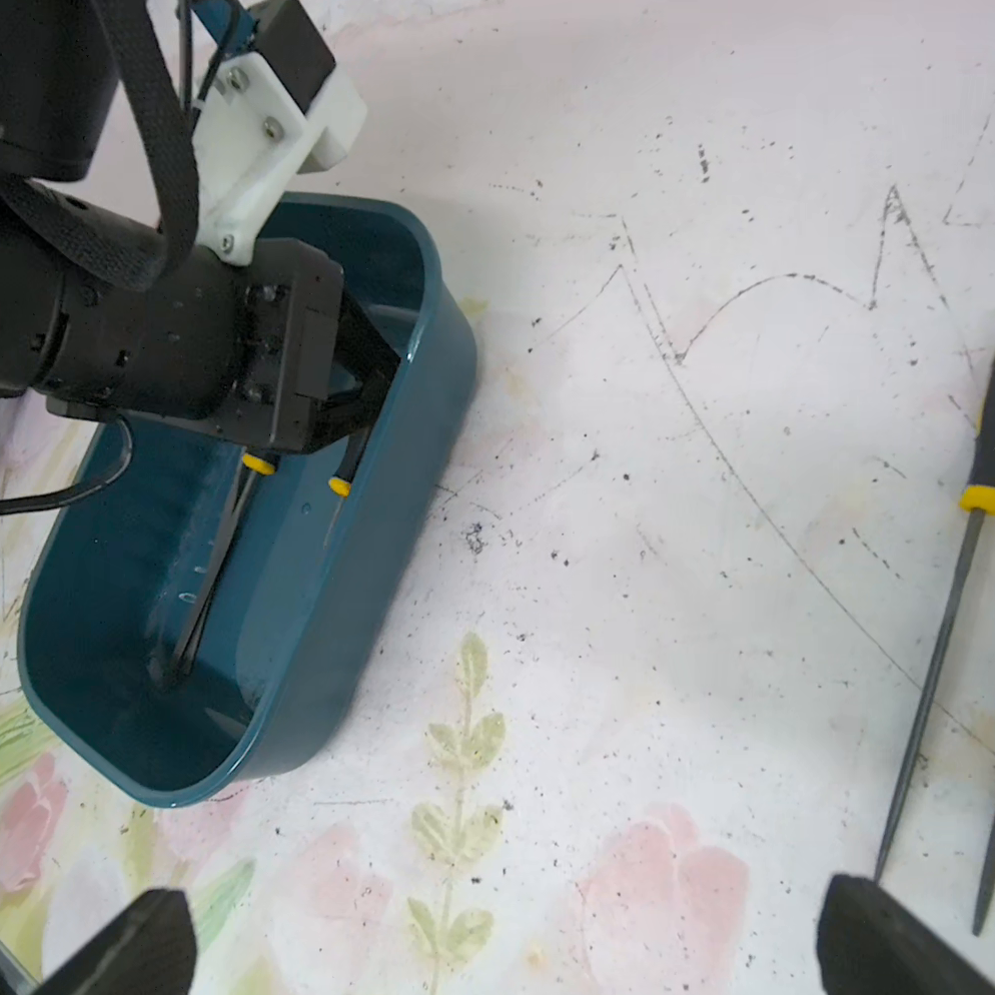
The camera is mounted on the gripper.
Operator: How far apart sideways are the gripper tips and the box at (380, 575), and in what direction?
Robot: 52 mm left
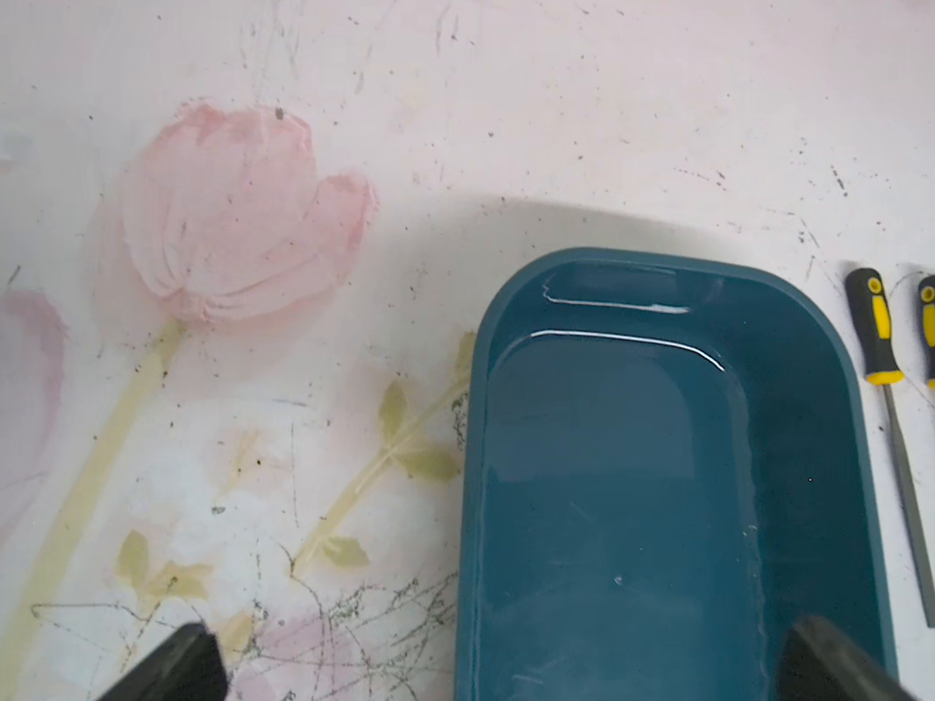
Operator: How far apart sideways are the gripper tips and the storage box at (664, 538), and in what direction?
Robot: 77 mm right
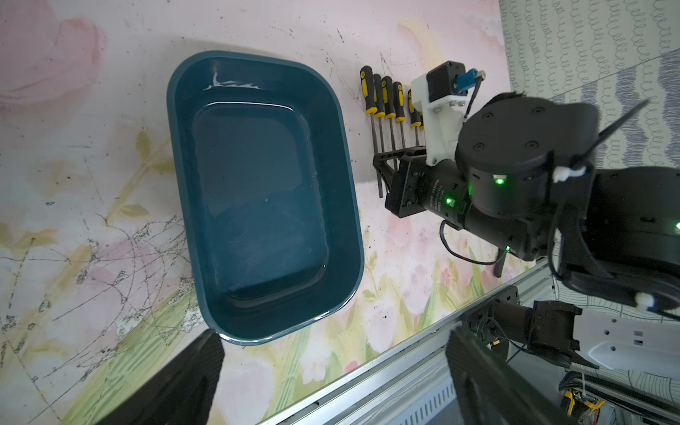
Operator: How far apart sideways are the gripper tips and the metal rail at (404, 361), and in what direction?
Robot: 109 mm right
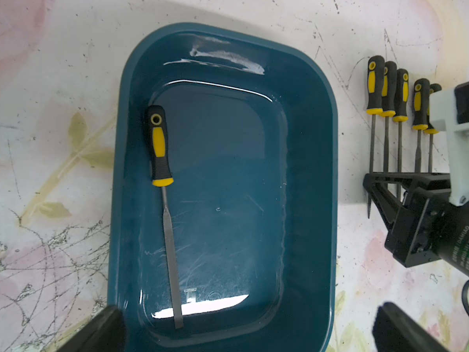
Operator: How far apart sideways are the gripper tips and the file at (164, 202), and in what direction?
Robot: 73 mm left
